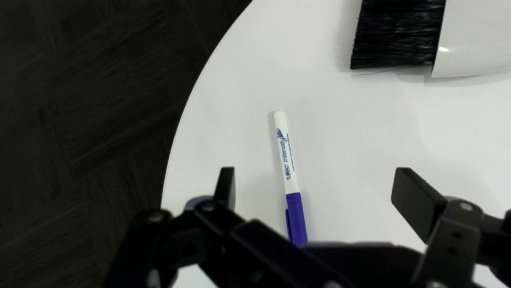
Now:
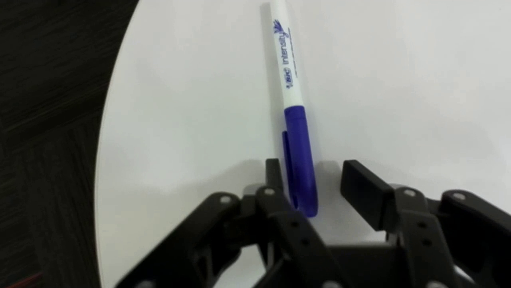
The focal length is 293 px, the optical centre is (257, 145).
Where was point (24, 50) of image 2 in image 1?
[86, 92]
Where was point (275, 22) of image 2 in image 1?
[277, 130]
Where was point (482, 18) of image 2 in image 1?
[432, 121]
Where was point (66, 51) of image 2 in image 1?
[119, 91]
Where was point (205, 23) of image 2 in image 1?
[230, 127]
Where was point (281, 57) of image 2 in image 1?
[282, 156]
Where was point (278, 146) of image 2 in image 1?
[283, 218]
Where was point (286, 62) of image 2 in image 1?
[286, 160]
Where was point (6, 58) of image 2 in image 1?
[72, 100]
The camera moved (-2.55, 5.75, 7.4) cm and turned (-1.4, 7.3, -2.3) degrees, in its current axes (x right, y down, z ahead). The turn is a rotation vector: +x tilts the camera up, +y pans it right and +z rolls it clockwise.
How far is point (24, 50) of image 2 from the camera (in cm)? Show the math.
Match in image 1: (86, 92)
Lens distortion: small
Corrected for the turn = (86, 92) rotated by (1.4, -7.3, 2.3) degrees = (33, 71)
Disparity in y = 71 - 50 = 21 px
Pixels from centre = 71 - 145 = -74 px
Depth = (focal length · move down - pixels from centre · move ahead) / disparity = (293 · 5.75 - (-74) · 7.4) / 21 = (1684.75 - (-547.6)) / 21 = 2232.35 / 21 = 106.3 cm
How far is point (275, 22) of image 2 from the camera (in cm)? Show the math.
Match in image 1: (277, 130)
Lens distortion: small
Corrected for the turn = (277, 130) rotated by (1.4, -7.3, 2.3) degrees = (240, 123)
Disparity in y = 123 - 22 = 101 px
Pixels from centre = 123 - 145 = -22 px
Depth = (focal length · move down - pixels from centre · move ahead) / disparity = (293 · 5.75 - (-22) · 7.4) / 101 = (1684.75 - (-162.8)) / 101 = 1847.55 / 101 = 18.3 cm
